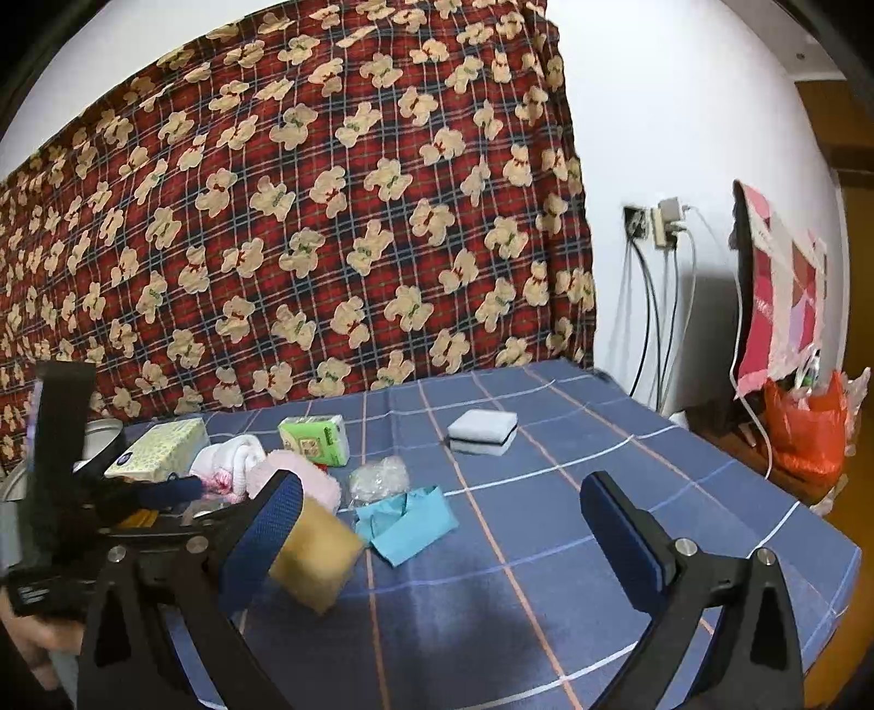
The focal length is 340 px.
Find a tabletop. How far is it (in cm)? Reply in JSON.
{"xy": [547, 601], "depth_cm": 16.1}
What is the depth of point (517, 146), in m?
0.472
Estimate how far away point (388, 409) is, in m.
0.460
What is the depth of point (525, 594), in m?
0.169
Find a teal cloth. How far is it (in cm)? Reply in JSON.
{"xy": [407, 522], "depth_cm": 21.7}
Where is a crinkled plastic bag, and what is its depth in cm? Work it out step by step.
Pixel: (380, 478)
Opposite edges: (348, 490), (407, 471)
Apparent size = √((407 - 348)² + (490 - 471)²) = 62 px
Physical size ≈ 5.3 cm
Depth = focal length × physical size / apparent size = 340 × 5.3 / 62 = 29.1 cm
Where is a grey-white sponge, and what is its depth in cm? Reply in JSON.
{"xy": [484, 432], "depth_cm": 32.7}
